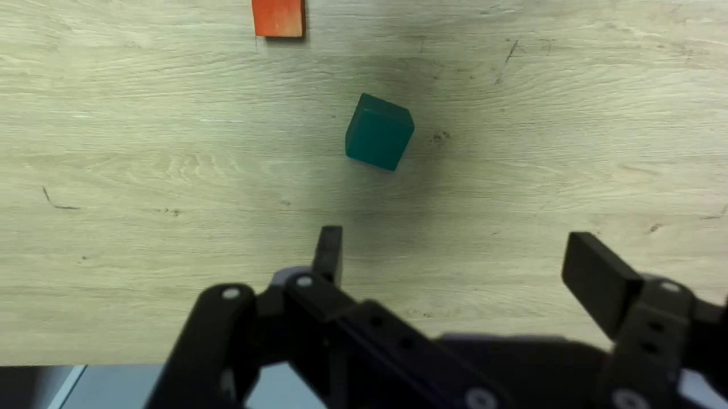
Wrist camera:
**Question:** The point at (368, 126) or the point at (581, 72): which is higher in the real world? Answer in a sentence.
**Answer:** It's the point at (368, 126).

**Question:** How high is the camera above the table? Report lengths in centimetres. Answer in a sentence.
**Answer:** It's 40.5 centimeters up.

